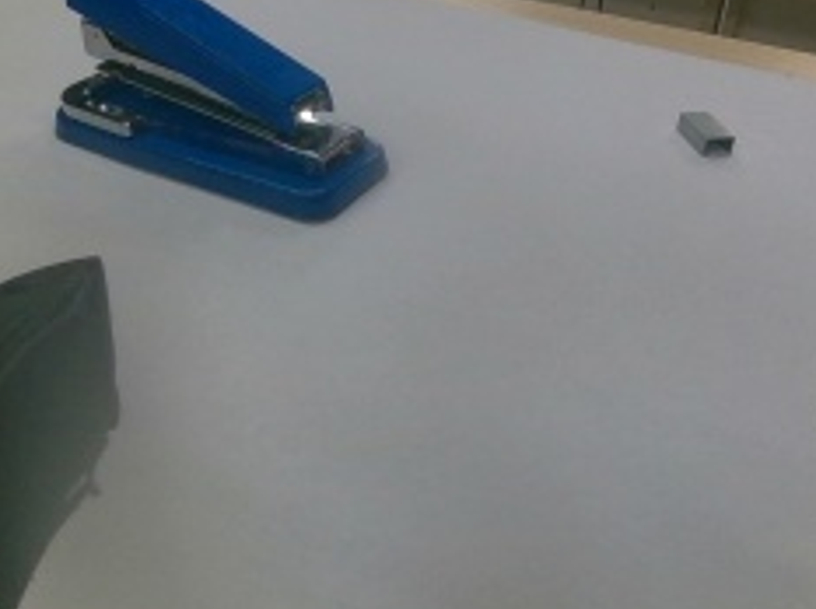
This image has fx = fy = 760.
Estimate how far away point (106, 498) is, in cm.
16.8
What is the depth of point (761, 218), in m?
0.266
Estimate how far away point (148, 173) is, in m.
0.283
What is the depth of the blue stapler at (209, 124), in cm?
27.2
